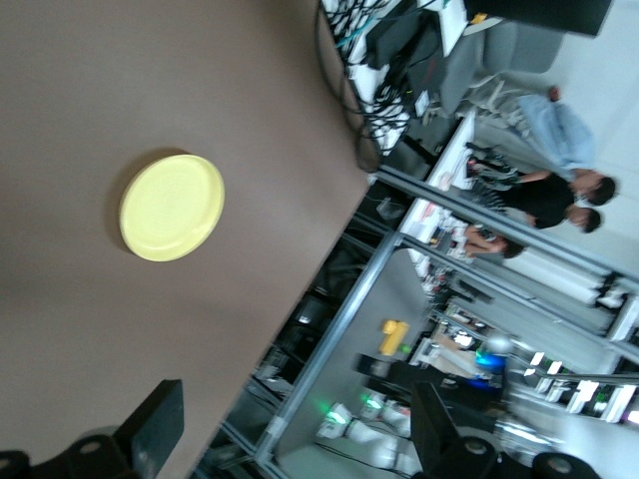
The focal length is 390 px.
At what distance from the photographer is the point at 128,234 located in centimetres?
56.5

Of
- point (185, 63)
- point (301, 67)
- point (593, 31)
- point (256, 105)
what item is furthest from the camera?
point (593, 31)

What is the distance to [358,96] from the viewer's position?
945 millimetres

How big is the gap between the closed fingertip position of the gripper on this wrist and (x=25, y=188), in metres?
0.45

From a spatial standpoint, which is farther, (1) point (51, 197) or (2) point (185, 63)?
(2) point (185, 63)

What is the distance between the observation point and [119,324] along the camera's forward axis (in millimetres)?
642

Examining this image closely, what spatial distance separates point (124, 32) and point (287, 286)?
73.4cm

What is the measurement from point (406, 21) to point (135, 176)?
73.0 cm

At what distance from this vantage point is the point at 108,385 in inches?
26.70

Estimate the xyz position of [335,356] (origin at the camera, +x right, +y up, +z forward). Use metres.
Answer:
(0.060, -0.510, 1.747)

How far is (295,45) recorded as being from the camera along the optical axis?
690 millimetres

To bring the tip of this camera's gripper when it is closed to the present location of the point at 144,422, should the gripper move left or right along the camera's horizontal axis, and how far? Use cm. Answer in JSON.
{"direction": "left", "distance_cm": 4.5}

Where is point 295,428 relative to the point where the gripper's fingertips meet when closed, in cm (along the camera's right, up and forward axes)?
(-11.1, -74.9, 152.7)

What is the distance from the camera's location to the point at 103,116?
1.567 ft

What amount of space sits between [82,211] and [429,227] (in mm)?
1851

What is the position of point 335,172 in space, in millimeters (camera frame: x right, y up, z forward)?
(35, 188, 1014)

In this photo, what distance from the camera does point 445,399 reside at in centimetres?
45.1

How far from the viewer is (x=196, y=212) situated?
66.0 centimetres

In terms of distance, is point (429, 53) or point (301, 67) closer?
point (301, 67)

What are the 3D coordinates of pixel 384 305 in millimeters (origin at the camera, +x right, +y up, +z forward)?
(336, -335, 2094)

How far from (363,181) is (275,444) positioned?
1.13 meters

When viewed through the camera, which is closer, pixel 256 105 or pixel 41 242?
pixel 41 242

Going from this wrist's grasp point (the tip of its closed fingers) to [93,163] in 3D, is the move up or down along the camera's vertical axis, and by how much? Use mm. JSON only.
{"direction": "up", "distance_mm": 166}

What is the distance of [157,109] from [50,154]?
147 millimetres

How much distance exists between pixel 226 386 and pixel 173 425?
3.168 ft

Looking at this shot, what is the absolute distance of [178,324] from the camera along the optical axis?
0.77 m

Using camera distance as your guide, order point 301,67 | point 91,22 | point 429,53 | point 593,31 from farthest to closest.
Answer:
1. point 429,53
2. point 593,31
3. point 301,67
4. point 91,22
